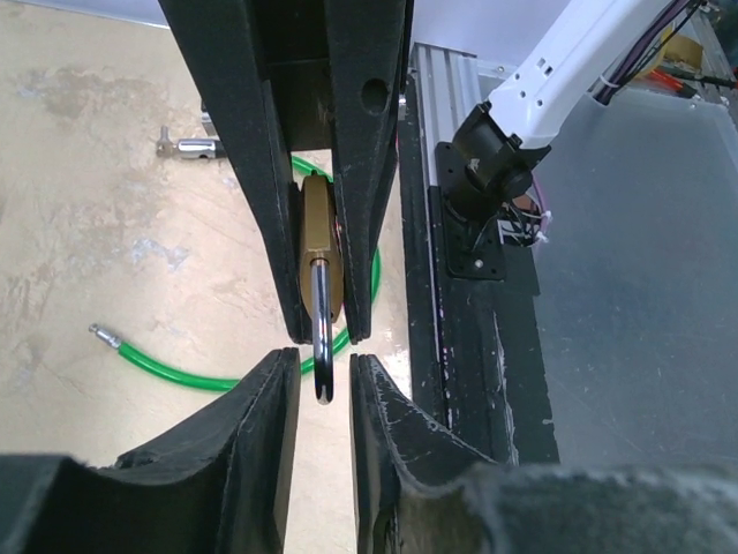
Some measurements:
jaw tip to the brass padlock at (317, 247) distance: 0.034 m.
